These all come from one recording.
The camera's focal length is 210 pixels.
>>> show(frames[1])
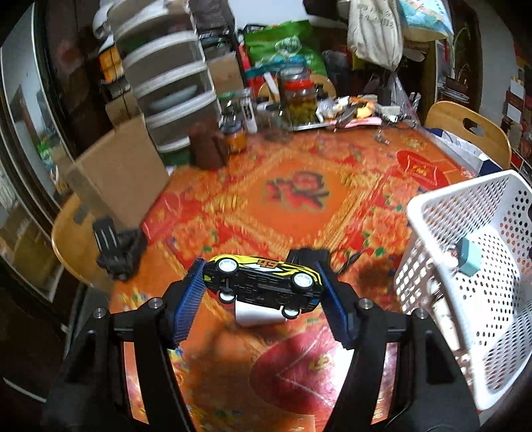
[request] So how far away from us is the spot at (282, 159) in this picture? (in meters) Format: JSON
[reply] {"answer_m": 0.492}
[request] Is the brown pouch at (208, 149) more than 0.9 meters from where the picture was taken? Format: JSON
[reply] {"answer": false}
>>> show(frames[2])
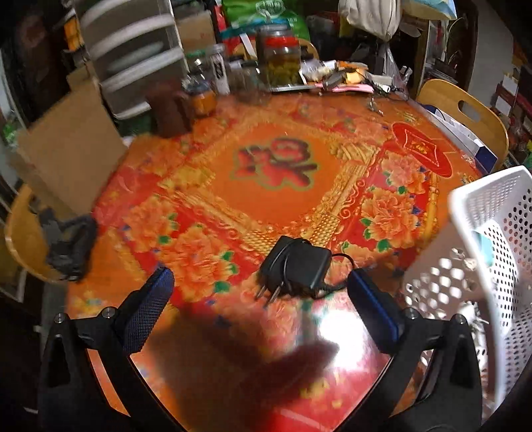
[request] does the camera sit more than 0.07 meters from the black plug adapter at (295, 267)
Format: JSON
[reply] {"answer": true}
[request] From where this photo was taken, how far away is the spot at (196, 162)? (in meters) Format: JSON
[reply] {"answer_m": 0.333}
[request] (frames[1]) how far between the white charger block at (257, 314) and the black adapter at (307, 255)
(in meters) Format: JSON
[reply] {"answer_m": 0.095}
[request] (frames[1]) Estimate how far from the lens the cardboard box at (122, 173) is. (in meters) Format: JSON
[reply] {"answer_m": 0.368}
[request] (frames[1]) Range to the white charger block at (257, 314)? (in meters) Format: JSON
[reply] {"answer_m": 0.204}
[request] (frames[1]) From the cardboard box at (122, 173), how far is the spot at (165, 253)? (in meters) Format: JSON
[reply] {"answer_m": 0.203}
